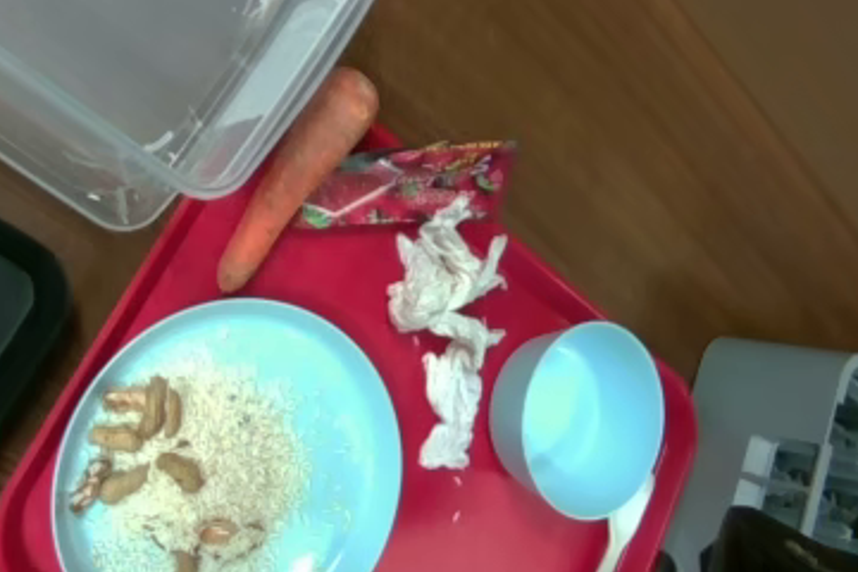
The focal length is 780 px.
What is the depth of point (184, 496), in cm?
38.0
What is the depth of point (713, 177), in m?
0.601
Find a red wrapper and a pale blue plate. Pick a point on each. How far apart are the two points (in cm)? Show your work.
Red wrapper: pixel (392, 187), depth ≈ 43.6 cm
Pale blue plate: pixel (263, 334), depth ≈ 40.5 cm
Offset in the image plane ≈ 10.6 cm
Depth offset = 43.6 − 40.5 = 3.1 cm
Total distance = √(offset in the image plane² + depth offset²) = √(10.6² + 3.1²) = 11.0 cm
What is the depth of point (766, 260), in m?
0.630
